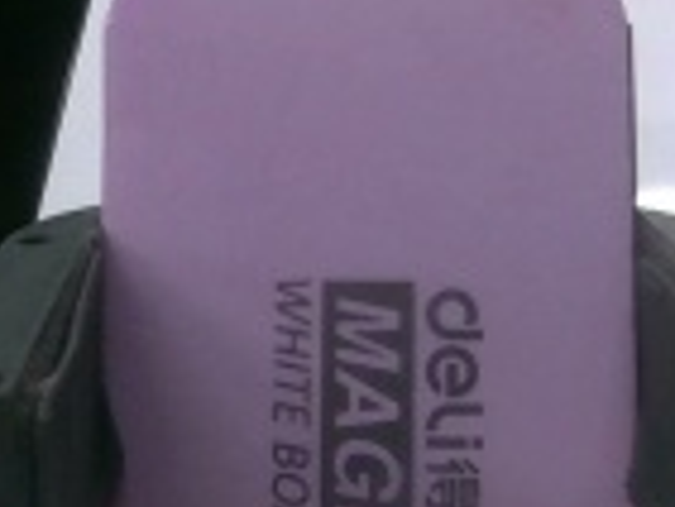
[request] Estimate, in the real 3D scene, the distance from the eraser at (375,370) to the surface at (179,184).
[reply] 22 millimetres.
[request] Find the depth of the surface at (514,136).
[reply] 86 millimetres.
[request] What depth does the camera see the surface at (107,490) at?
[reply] 85 millimetres.
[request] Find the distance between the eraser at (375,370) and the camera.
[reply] 84 millimetres.
